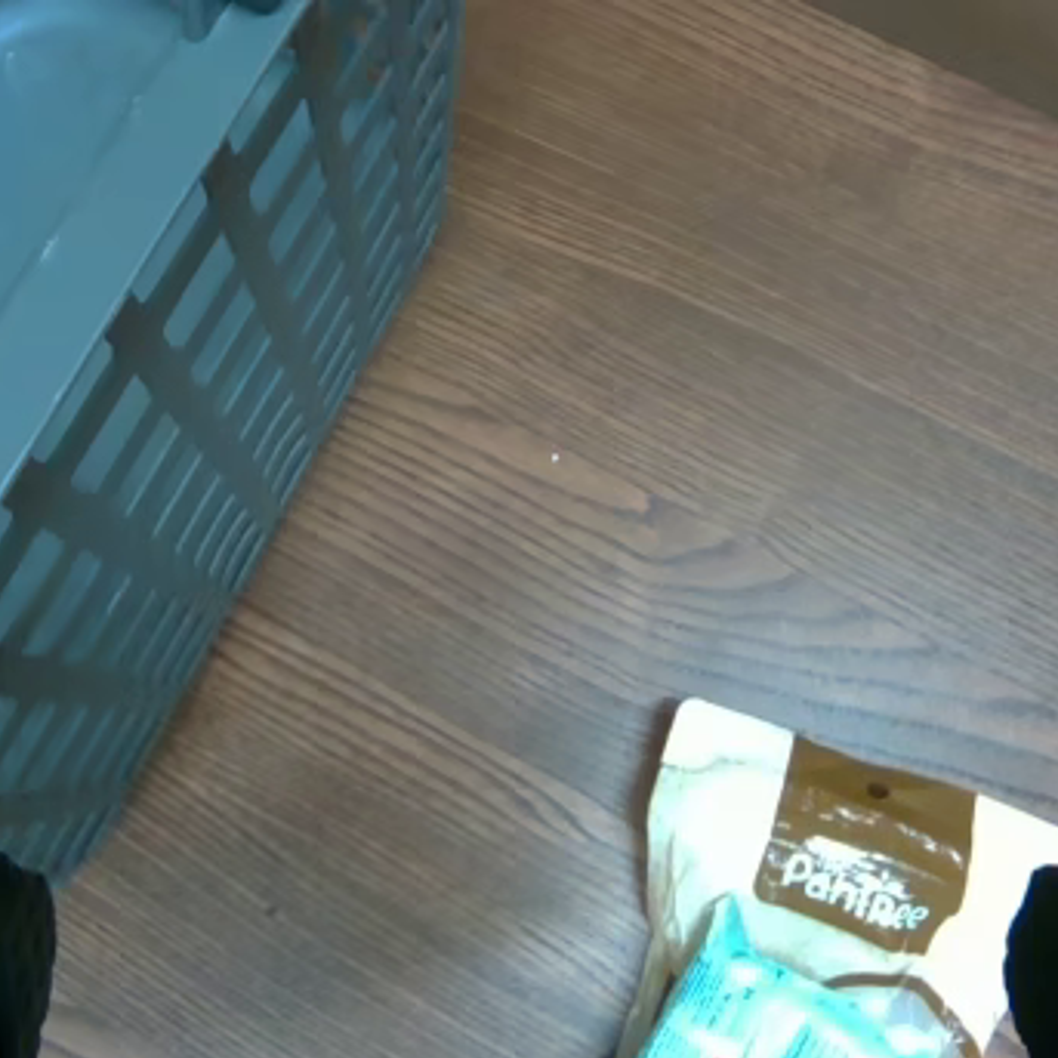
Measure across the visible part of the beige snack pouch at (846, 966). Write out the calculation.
Physical size ≈ 12.8 cm
Edges: (649, 901), (997, 1017)
Size in the image = sqrt((997 - 649)^2 + (1017 - 901)^2) = 367 px
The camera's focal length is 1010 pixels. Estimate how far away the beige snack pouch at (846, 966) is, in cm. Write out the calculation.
Distance = focal length * physical size / size in the image = 1010 * 12.8 / 367 = 35.2 cm
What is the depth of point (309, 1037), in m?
0.379
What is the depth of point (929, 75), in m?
0.467
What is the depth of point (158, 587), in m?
0.304
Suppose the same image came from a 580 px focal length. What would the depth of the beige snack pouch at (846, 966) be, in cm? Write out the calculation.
Distance = focal length * physical size / size in the image = 580 * 12.8 / 367 = 20.2 cm
